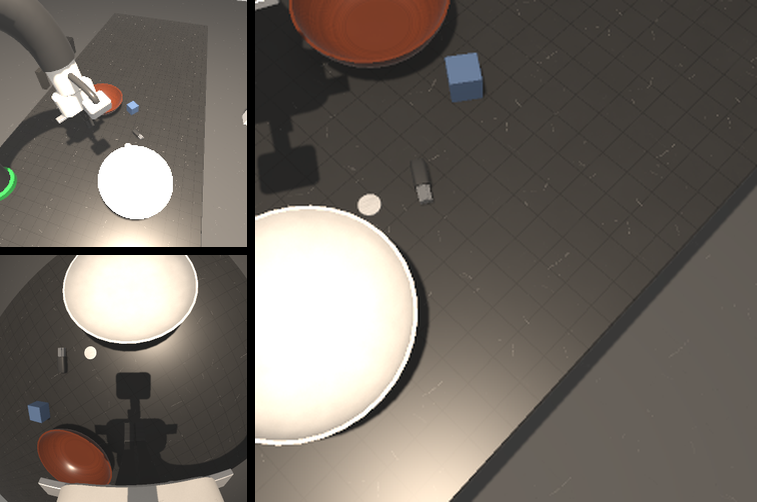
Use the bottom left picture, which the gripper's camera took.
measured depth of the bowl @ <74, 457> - 265 mm.
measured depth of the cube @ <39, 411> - 227 mm.
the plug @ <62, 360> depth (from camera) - 223 mm.
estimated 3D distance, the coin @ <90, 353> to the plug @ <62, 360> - 49 mm.
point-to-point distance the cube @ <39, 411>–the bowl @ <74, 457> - 124 mm.
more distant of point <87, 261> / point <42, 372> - Point <42, 372>.
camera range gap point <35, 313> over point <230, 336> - 40 mm.
